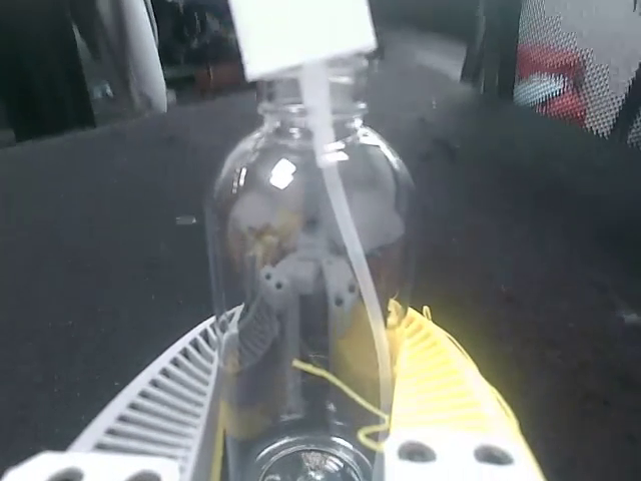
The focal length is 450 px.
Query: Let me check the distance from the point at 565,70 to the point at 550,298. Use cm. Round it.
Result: That's roughly 28 cm.
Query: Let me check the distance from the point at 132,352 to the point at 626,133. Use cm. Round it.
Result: That's roughly 41 cm.
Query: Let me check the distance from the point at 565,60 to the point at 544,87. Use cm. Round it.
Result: That's roughly 3 cm.
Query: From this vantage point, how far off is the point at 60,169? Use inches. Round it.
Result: It's about 12 in away.
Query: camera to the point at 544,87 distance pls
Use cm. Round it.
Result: The camera is 45 cm from the point at 544,87.
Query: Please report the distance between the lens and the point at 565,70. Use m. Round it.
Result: Looks like 0.42 m.
